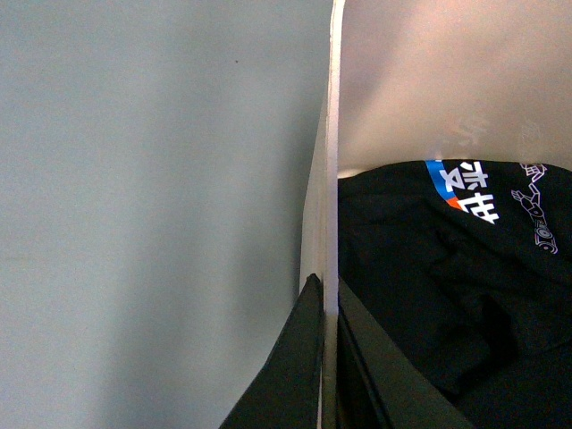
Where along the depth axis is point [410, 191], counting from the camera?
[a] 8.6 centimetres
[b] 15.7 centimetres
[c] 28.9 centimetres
c

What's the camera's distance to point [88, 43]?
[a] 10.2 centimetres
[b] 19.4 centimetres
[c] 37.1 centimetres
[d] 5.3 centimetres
c

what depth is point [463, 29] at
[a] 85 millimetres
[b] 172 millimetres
b

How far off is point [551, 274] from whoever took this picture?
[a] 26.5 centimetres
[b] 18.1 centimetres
a

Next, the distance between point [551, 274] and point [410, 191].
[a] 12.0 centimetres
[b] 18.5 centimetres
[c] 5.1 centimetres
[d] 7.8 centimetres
a

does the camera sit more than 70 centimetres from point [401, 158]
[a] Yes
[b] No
b

